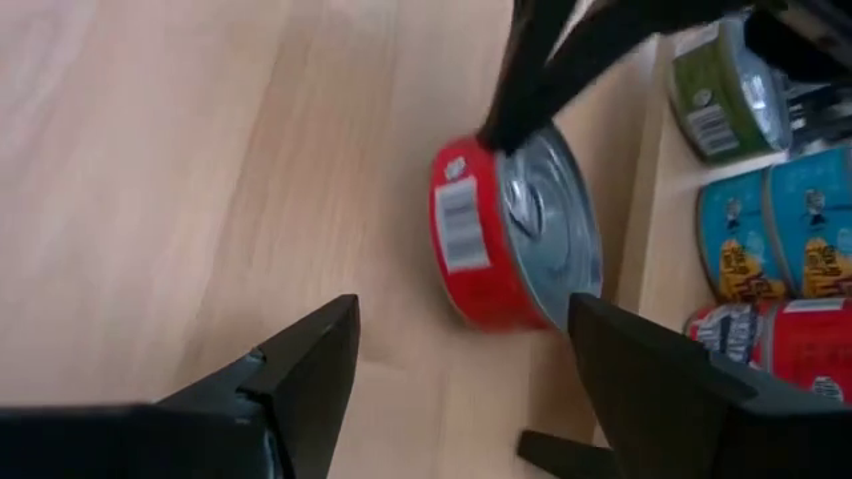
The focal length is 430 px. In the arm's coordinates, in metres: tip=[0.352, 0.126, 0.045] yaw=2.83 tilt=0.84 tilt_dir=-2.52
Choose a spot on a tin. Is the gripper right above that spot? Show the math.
Tin: at (513, 253)
Spot straight below the gripper: (363, 327)
Offset right in the picture ≈ 0.028 m
Offset up in the picture ≈ 0.022 m
Picture right, in the arm's axes = (cos(yaw), sin(yaw)) = (cos(2.83), sin(2.83)) = (-0.952, 0.307)
Picture up, in the arm's axes = (-sin(yaw), cos(yaw)) = (-0.307, -0.952)
Move = offset right × picture right + offset up × picture up = 0.028 × (-0.952, 0.307) + 0.022 × (-0.307, -0.952) = (-0.033, -0.012) m
New position = tip + move = (0.352, 0.126) + (-0.033, -0.012) = (0.319, 0.114) m
Length of the move = √((-0.033)² + (-0.012)²) = 0.035 m
Lined up (within 0.02 m)? 0.035 ≥ 0.02, so no
